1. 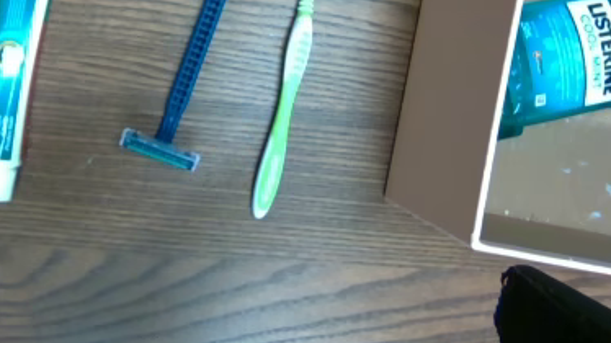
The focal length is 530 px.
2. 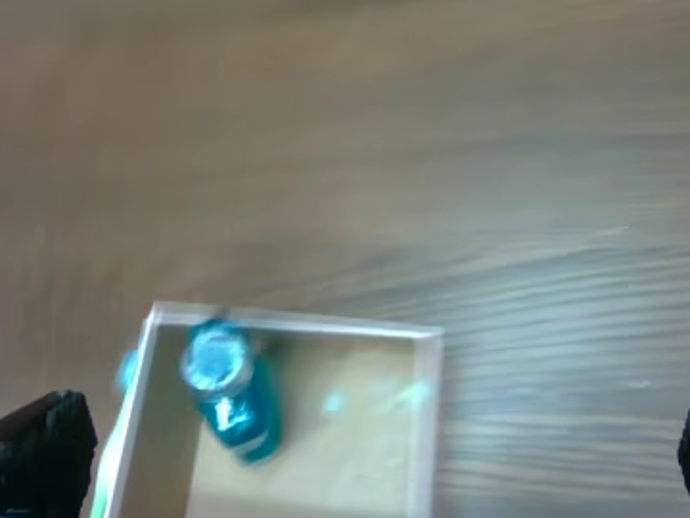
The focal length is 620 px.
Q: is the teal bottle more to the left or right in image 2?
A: left
